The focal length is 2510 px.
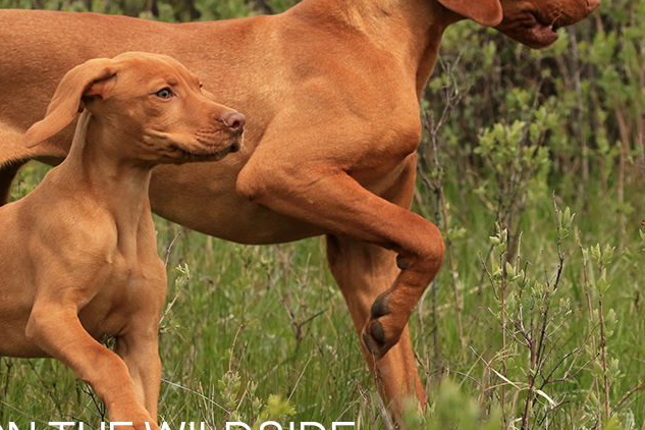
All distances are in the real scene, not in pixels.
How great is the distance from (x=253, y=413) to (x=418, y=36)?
2003 millimetres

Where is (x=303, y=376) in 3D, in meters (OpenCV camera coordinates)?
(-0.07, 0.58, 8.99)

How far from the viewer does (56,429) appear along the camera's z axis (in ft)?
27.2

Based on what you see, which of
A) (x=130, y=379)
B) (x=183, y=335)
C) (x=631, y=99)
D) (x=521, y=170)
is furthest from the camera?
(x=631, y=99)

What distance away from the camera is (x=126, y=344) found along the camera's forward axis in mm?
7008

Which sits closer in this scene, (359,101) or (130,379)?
(130,379)

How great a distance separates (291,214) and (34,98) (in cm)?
96

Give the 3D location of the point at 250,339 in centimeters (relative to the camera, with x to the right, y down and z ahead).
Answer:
(-28, 49, 984)

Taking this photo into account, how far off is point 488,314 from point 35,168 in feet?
9.40

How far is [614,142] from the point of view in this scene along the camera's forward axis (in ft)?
46.9

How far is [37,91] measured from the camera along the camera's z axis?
328 inches

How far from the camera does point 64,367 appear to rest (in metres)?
9.36

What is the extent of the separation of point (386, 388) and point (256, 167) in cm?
112

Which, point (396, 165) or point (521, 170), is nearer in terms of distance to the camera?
point (396, 165)

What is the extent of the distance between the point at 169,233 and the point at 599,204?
2.22 metres

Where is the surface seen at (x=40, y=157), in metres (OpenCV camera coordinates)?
(-0.95, -0.19, 8.45)

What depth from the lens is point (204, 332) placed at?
9.73 meters

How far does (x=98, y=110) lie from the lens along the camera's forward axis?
6.74 m

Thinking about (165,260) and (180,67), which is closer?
(180,67)

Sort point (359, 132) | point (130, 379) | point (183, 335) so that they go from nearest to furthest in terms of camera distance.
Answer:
1. point (130, 379)
2. point (359, 132)
3. point (183, 335)

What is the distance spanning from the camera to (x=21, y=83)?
836 centimetres

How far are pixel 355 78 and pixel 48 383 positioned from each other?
1789mm

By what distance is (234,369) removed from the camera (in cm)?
910
